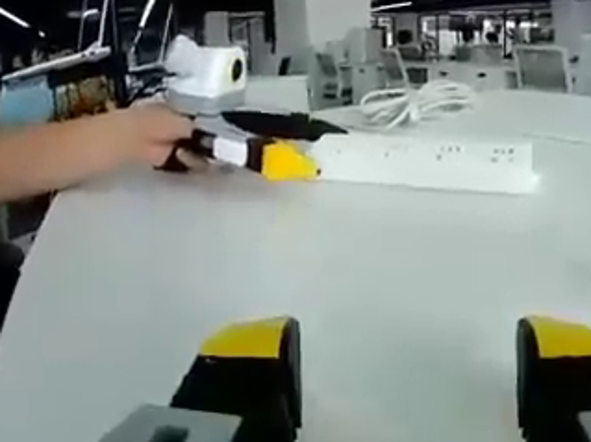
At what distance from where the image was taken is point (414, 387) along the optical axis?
5.08 inches

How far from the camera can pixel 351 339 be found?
0.532 feet

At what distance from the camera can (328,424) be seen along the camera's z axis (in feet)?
0.400

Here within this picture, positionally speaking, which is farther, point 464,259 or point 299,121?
point 299,121

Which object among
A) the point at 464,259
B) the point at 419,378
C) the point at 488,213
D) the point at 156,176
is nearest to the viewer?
the point at 419,378

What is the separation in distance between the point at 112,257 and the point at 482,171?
0.292 meters

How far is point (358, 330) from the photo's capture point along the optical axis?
0.167m

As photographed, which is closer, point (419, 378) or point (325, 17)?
point (419, 378)

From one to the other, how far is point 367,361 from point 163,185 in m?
0.335

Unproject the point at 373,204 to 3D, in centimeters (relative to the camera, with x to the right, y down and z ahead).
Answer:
(6.0, -1.3, 29.9)

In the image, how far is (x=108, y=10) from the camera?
724mm

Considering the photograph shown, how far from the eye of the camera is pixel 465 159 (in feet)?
0.966

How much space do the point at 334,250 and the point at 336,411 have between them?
12.2cm

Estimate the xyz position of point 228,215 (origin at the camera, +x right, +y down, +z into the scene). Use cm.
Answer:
(-5.4, -0.3, 31.6)

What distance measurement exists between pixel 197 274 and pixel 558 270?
8.04 inches

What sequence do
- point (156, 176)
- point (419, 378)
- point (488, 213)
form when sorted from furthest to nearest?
point (156, 176)
point (488, 213)
point (419, 378)

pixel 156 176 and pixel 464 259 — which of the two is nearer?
pixel 464 259

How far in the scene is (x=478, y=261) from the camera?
19.6 centimetres

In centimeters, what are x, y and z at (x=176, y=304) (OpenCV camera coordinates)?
(-6.6, 4.6, 20.6)

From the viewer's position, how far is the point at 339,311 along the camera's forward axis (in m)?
0.181

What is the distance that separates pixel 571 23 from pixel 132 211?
18.171ft

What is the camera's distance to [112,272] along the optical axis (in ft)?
0.807

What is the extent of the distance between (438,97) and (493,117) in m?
0.104
